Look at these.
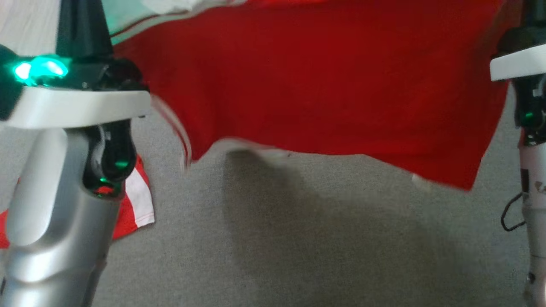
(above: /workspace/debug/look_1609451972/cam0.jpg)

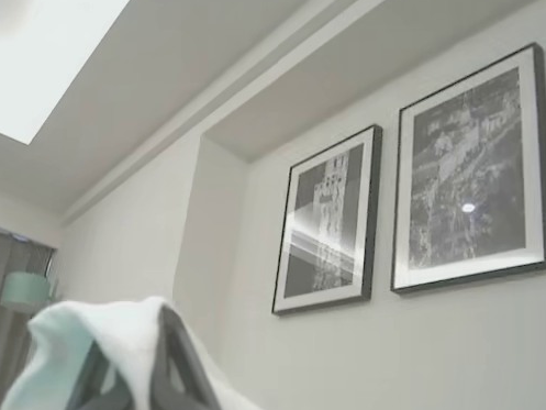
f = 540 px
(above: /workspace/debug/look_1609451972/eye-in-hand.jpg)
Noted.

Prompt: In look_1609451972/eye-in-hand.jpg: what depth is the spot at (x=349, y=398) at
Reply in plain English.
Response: About 158 centimeters from the camera.

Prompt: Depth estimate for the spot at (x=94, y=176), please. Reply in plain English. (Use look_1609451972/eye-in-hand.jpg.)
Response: About 323 centimeters.

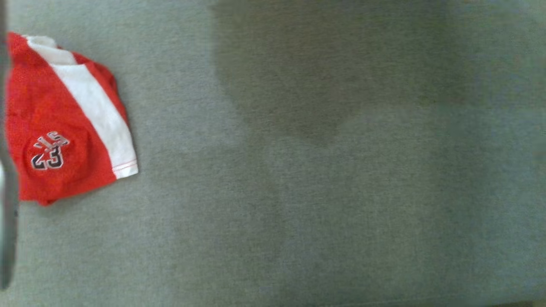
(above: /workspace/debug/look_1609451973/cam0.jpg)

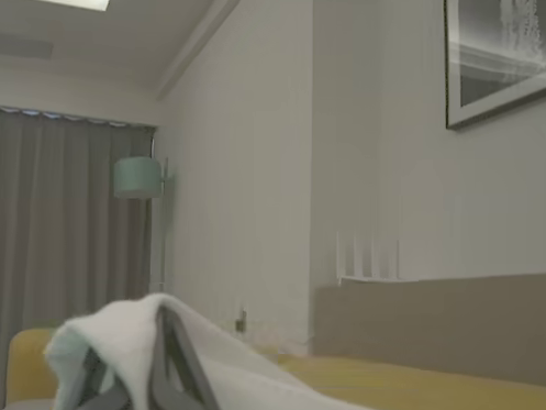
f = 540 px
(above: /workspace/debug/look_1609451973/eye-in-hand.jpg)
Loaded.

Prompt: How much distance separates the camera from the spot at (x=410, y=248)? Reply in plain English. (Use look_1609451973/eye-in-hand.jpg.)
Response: It's about 186 centimeters away.

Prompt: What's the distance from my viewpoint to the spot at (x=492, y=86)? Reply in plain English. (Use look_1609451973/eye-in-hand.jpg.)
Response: Roughly 165 centimeters.

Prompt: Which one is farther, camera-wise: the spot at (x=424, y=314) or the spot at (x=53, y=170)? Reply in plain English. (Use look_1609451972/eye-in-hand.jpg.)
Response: The more distant is the spot at (x=53, y=170).

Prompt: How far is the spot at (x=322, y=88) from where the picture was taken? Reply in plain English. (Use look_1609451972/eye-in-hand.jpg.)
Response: Roughly 211 centimeters from the viewpoint.

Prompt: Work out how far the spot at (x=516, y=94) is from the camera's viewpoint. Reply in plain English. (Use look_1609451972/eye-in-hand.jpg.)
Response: It's roughly 159 centimeters from the lens.

